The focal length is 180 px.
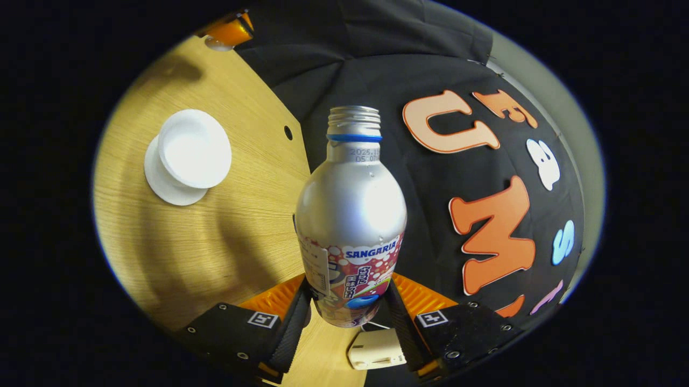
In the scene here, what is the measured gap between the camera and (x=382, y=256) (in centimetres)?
8.4

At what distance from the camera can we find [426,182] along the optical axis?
455 mm

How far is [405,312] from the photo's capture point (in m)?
0.077

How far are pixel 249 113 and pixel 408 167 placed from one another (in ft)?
1.527

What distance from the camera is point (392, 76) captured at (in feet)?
1.661

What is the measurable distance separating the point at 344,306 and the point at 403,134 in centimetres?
53.4

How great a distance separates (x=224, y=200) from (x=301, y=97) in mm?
593

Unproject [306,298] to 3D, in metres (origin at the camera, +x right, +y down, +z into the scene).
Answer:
(-0.030, 0.086, 0.109)

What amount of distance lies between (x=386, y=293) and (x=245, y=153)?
34.9cm

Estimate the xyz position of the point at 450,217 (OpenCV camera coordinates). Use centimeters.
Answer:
(28.9, 6.1, 41.9)

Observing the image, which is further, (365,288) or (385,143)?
(385,143)

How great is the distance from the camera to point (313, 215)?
0.261 feet

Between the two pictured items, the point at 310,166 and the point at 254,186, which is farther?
the point at 310,166

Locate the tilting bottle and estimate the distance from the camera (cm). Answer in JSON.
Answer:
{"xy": [351, 215], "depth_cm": 7.5}

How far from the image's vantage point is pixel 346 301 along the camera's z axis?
9.6cm

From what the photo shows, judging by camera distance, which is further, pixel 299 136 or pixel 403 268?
pixel 299 136

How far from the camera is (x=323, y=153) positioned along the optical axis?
56.8cm

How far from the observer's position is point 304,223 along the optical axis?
0.271ft
